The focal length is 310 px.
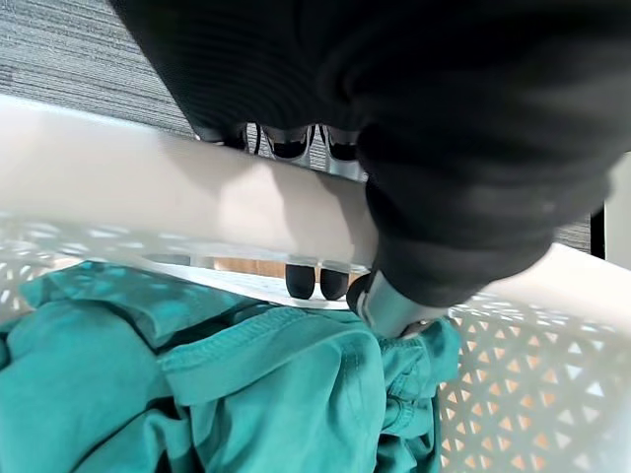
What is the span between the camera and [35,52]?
0.551 meters

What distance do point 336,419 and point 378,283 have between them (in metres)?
0.090

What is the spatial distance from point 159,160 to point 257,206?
0.85 inches

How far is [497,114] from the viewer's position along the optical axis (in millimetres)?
35

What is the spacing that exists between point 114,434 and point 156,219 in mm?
128

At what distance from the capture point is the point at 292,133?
0.083 metres

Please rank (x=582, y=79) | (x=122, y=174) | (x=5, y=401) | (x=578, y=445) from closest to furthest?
(x=582, y=79) → (x=122, y=174) → (x=5, y=401) → (x=578, y=445)

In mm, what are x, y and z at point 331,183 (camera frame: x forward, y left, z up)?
(74, -2, 17)

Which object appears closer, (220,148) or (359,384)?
(220,148)

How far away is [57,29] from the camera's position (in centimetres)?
55.6

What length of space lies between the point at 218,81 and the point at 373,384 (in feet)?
0.452

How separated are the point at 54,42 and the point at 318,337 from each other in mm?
770

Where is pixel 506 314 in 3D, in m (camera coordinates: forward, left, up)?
(0.175, -0.104, -0.034)

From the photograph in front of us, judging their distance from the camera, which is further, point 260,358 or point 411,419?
point 411,419

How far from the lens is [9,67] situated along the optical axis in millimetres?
541

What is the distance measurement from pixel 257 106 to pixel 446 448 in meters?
0.237

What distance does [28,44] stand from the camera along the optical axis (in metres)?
0.546

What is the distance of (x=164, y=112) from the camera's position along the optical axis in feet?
2.037

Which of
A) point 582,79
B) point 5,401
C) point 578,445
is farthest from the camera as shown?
point 578,445

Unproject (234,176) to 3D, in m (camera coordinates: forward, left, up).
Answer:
(0.070, 0.020, 0.018)

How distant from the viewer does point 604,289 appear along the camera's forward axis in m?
0.108

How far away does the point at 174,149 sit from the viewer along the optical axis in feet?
0.208

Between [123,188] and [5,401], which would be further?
[5,401]
